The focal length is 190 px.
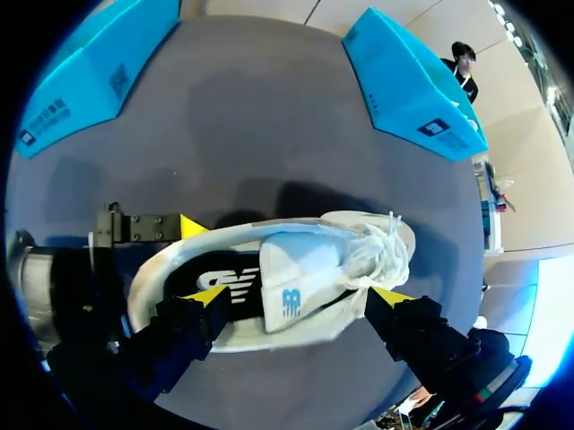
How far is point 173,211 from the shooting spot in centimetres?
16.6

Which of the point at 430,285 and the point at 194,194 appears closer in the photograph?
the point at 194,194

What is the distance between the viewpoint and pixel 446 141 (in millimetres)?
296

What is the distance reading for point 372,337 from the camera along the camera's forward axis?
0.24m

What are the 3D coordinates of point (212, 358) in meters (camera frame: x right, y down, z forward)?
(-0.102, 0.161, 0.158)

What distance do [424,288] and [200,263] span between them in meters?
0.38

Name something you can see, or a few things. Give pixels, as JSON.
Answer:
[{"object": "dark insole", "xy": [180, 270]}]

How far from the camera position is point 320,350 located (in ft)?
0.68

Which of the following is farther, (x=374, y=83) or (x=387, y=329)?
(x=374, y=83)

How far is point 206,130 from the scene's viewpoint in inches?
7.34

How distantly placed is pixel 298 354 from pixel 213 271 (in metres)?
0.16

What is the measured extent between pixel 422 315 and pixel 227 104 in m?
0.28

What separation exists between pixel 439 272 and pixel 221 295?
16.88 inches

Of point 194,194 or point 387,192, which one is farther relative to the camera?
point 387,192

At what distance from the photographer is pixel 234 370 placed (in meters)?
0.16

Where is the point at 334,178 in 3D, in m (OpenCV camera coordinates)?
(0.046, -0.054, 0.240)

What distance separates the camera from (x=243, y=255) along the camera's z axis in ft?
0.48

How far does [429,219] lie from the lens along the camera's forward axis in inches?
12.45
